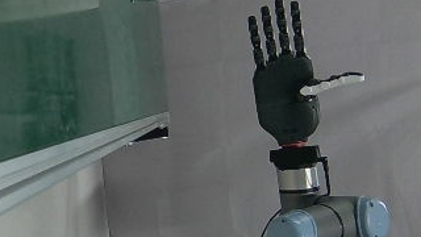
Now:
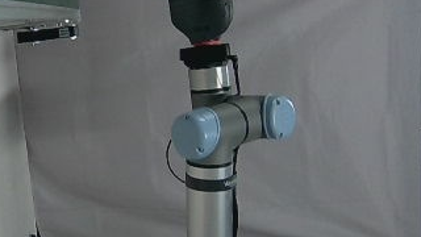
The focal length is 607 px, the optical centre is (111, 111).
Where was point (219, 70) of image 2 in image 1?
[308, 171]
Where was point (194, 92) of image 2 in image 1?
[283, 192]
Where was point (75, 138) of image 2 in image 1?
[158, 233]
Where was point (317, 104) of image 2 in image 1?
[403, 201]
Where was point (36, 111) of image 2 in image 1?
[120, 205]
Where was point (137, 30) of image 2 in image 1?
[219, 128]
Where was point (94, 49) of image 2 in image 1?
[176, 146]
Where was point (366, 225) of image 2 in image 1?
out of view
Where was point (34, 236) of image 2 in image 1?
out of view
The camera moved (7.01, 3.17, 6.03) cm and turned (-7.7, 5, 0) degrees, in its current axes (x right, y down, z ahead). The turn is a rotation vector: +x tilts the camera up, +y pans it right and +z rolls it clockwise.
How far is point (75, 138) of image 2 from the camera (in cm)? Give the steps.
Same point in image 1: (158, 233)
Lens distortion: small
With the camera's turn undone = (158, 233) rotated by (7.7, -5, 0) degrees = (104, 150)
Parallax in x = 104 - 75 = 29 px
Pixels from centre = 104 - 111 = -7 px
Depth = (focal length * move right - pixels from centre * move ahead) / parallax = (607 * 7.01 - (-7) * 6.03) / 29 = (4255.07 - (-42.21)) / 29 = 4297.28 / 29 = 148.2 cm
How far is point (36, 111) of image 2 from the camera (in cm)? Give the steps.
Same point in image 1: (120, 205)
Lens distortion: small
With the camera's turn undone = (120, 205) rotated by (7.7, -5, 0) degrees = (67, 123)
Parallax in x = 67 - 36 = 31 px
Pixels from centre = 67 - 111 = -44 px
Depth = (focal length * move right - pixels from centre * move ahead) / parallax = (607 * 7.01 - (-44) * 6.03) / 31 = (4255.07 - (-265.32)) / 31 = 4520.39 / 31 = 145.8 cm
